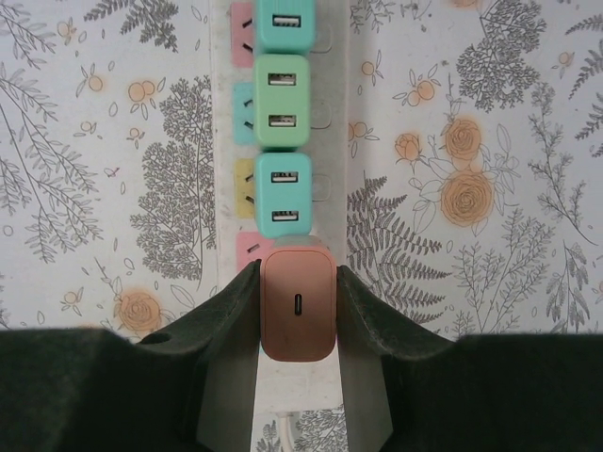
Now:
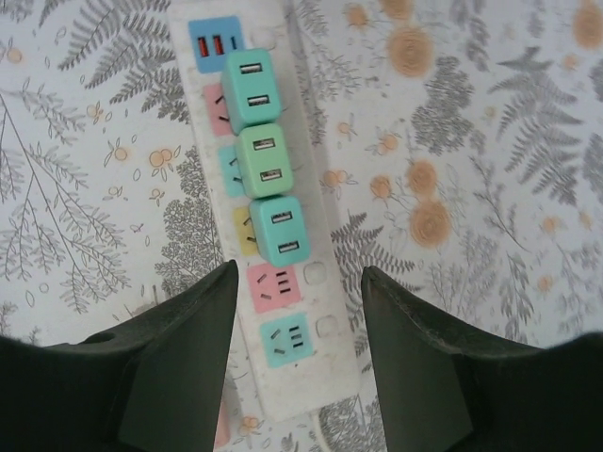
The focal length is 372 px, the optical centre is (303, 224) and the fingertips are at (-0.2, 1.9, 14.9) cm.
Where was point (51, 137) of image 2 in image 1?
[16, 57]
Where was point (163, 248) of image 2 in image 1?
[140, 198]
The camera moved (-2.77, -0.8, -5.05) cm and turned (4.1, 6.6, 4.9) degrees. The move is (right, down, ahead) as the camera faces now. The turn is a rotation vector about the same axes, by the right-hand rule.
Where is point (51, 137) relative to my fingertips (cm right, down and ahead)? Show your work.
Match in image 1: (16, 57)
Lens distortion: small
Corrected for the turn = (16, 57) rotated by (-4.1, -6.6, -4.9) degrees = (-63, 101)
Shift in x = -63 - 51 = -114 px
Pixels from centre = -63 - 303 = -366 px
Depth = (focal length × move right - pixels from centre × move ahead) / shift = (372 × (-2.77) - (-366) × (-5.05)) / (-114) = (-1030.44 - 1848.3) / (-114) = -2878.74 / (-114) = 25.3 cm
Right of the camera ≈ -17.4 cm
Down from the camera ≈ -6.0 cm
From the fingertips = (right, down, depth) - fingertips = (-17.4, -6.0, 25.3) - (-0.2, 1.9, 14.9) = (-17.2, -7.9, 10.4) cm
Is that point where the fingertips would close? no
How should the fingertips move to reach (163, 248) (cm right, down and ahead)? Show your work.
Match in image 1: (140, 198)
Lens distortion: small
Corrected for the turn = (140, 198) rotated by (-4.1, -6.6, -4.9) degrees = (86, 241)
Shift in x = 86 - 163 = -77 px
Pixels from centre = 86 - 303 = -217 px
Depth = (focal length × move right - pixels from centre × move ahead) / shift = (372 × (-2.77) - (-217) × (-5.05)) / (-77) = (-1030.44 - 1095.85) / (-77) = -2126.29 / (-77) = 27.6 cm
Right of the camera = (x - centre x) × depth / focal length = (163 - 303) × 27.6 / 372 = -10.4 cm
Down from the camera = (y - centre y) × depth / focal length = (248 - 224) × 27.6 / 372 = 1.8 cm
From the fingertips = (right, down, depth) - fingertips = (-10.4, 1.8, 27.6) - (-0.2, 1.9, 14.9) = (-10.2, -0.1, 12.7) cm
Is that point where the fingertips would close? no
